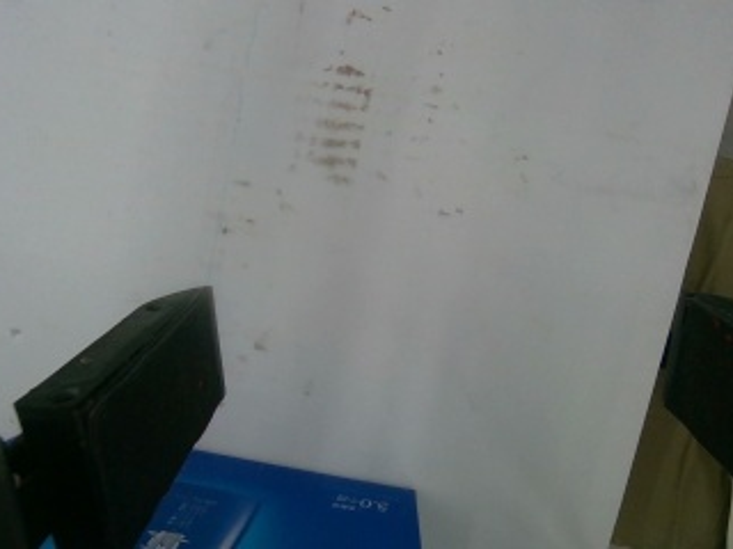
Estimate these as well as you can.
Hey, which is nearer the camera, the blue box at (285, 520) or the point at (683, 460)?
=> the blue box at (285, 520)
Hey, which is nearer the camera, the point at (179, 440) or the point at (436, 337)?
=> the point at (179, 440)
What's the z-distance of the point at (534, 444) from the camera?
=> 32.6cm
